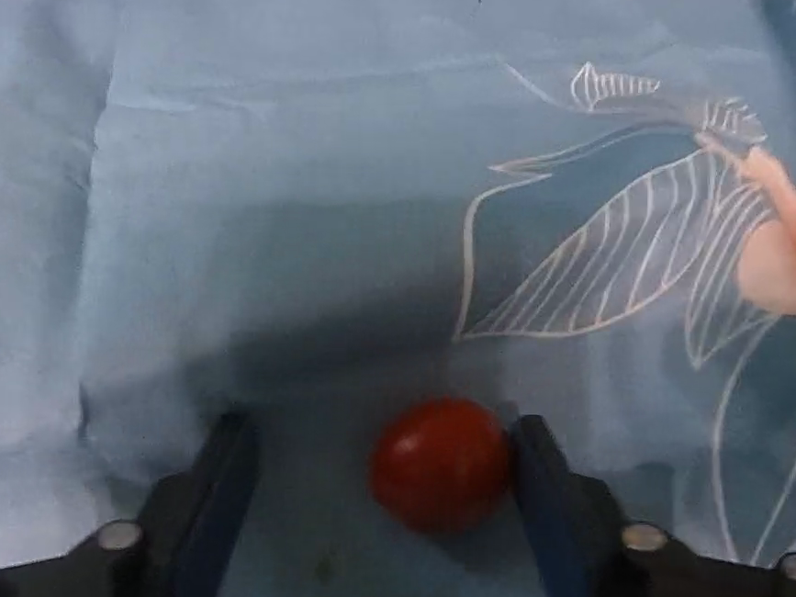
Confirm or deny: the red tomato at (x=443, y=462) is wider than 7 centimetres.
nope
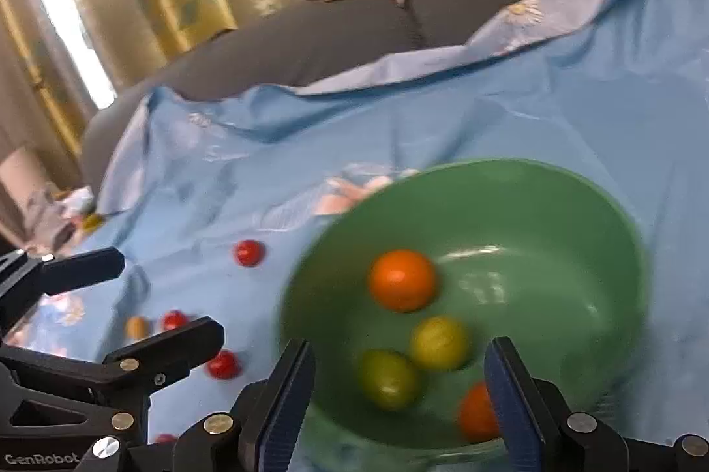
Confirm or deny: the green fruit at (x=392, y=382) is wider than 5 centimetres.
nope
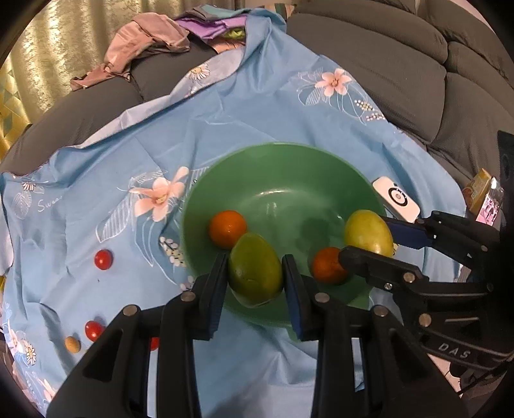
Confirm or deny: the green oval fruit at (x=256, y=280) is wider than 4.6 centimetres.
nope
